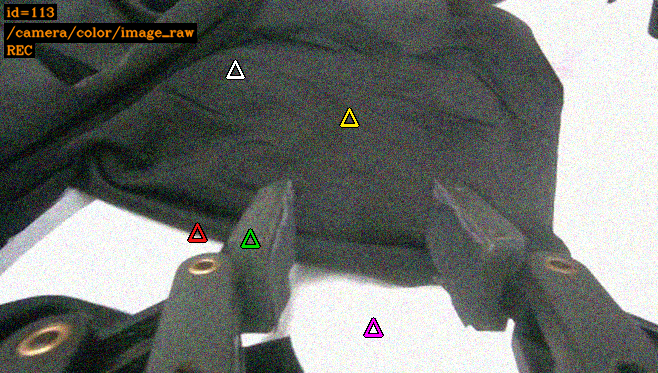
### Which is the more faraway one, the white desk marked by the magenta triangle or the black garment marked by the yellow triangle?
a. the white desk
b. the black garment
b.

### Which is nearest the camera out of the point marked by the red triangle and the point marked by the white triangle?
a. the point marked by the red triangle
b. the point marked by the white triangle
a.

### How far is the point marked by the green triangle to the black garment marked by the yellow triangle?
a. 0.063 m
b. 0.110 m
b.

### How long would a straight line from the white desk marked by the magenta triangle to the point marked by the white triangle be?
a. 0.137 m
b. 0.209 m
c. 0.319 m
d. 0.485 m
a.

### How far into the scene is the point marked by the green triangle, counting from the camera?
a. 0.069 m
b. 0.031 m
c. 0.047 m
a.

